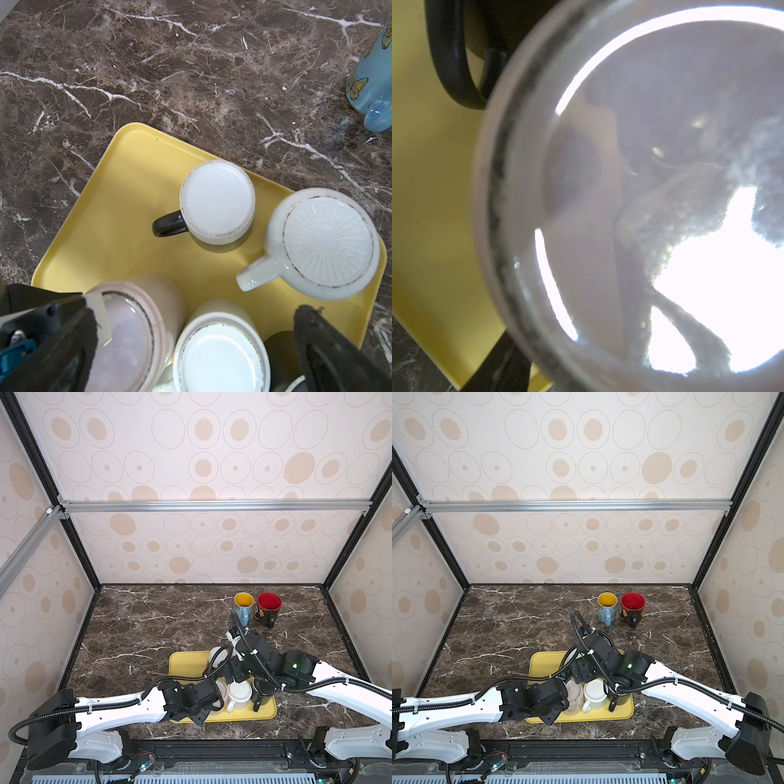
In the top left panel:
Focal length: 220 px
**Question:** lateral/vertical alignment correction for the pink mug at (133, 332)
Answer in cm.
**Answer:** Left 4.5 cm and down 7.4 cm.

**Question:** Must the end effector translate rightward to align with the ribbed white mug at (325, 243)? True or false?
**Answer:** True.

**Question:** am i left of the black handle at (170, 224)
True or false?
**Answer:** False.

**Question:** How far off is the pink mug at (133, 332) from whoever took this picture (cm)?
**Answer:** 16.5 cm.

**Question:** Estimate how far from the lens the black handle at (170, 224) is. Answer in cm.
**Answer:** 23.6 cm.

